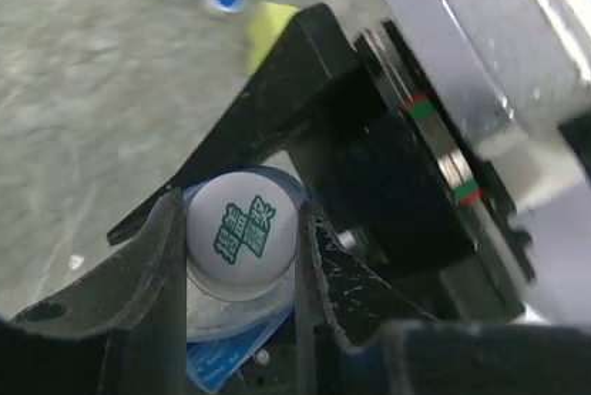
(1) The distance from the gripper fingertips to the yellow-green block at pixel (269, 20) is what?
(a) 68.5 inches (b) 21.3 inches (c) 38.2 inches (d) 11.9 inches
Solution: (d) 11.9 inches
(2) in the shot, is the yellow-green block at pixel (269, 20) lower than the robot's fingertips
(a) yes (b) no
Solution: (b) no
